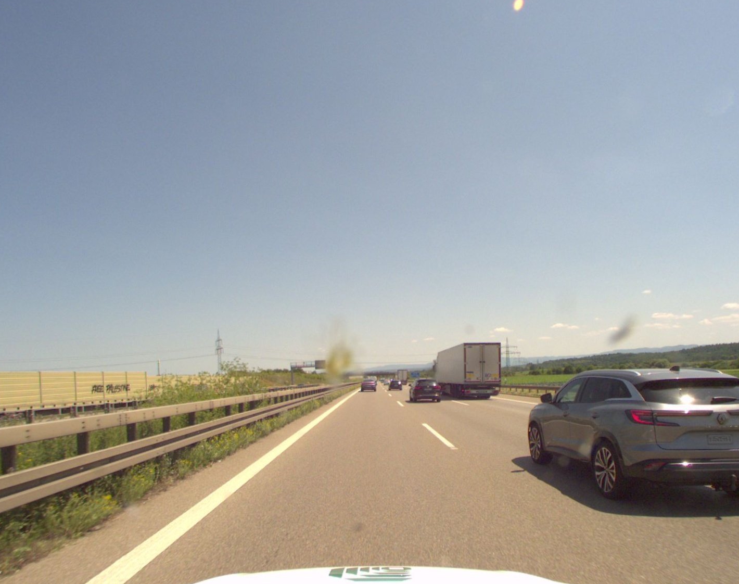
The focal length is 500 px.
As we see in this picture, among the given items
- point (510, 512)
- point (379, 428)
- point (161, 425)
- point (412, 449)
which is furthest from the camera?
point (379, 428)

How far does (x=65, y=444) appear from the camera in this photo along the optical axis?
19.5 feet

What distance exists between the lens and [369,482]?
7262 mm

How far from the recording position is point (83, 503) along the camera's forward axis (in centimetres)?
519

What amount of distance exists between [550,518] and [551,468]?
10.6 ft

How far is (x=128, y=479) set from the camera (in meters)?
6.65

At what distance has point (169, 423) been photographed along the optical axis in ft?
29.3

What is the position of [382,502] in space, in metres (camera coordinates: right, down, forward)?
(0.16, 2.55, 5.91)

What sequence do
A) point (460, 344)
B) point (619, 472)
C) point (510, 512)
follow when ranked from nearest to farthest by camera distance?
1. point (510, 512)
2. point (619, 472)
3. point (460, 344)

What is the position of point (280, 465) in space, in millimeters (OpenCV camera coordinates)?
(-1631, 3119, 8869)

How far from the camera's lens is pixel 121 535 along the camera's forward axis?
4.76 m

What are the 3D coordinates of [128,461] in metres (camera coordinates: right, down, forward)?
(-3.22, 2.23, 6.44)

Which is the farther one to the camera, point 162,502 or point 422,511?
point 162,502

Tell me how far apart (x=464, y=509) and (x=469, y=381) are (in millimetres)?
28955

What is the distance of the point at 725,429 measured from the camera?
4.38m

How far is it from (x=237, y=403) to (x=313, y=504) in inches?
291

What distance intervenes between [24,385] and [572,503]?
45998 millimetres

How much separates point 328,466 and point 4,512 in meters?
5.30

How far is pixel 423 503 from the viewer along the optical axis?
590cm

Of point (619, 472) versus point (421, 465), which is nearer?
point (619, 472)

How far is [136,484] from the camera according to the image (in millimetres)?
6214

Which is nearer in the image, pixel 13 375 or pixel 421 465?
pixel 421 465

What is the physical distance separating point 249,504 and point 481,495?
9.72 feet
